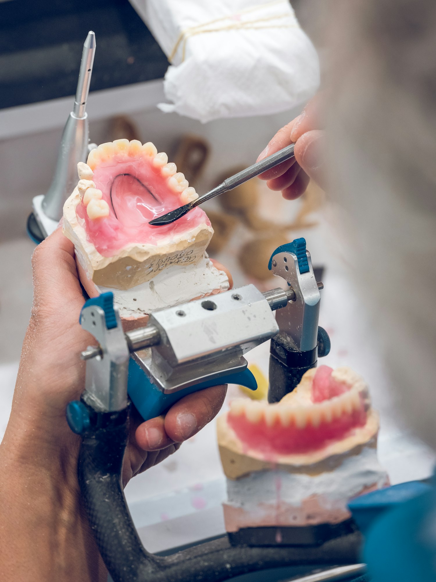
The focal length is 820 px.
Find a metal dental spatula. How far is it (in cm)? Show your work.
Pixel: (228, 184)
Edge pixels: (152, 225), (293, 148)
Span in the image = sqrt((293 - 152)**2 + (225 - 148)**2) = 161 px
Real span ~ 8.9 cm
Depth = focal length * real span / span in the image = 820 * 8.9 / 161 = 45.3 cm
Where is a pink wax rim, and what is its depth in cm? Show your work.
Pixel: (298, 435)
Edge pixels: (242, 442), (363, 404)
Span in the image = sqrt((363 - 242)**2 + (442 - 404)**2) = 127 px
Real span ~ 5.3 cm
Depth = focal length * real span / span in the image = 820 * 5.3 / 127 = 34.2 cm
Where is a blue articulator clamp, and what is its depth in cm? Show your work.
Pixel: (163, 401)
Edge pixels: (128, 394), (255, 380)
Span in the image = sqrt((255 - 128)**2 + (394 - 380)**2) = 128 px
Real span ~ 6.7 cm
Depth = focal length * real span / span in the image = 820 * 6.7 / 128 = 42.9 cm
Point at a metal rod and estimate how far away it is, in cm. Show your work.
Pixel: (153, 332)
Edge pixels: (80, 356), (294, 294)
Span in the image = sqrt((294 - 80)**2 + (356 - 294)**2) = 223 px
Real span ~ 10.5 cm
Depth = focal length * real span / span in the image = 820 * 10.5 / 223 = 38.6 cm
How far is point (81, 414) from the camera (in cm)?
39.8
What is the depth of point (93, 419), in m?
0.400
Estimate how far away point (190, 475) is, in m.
0.601
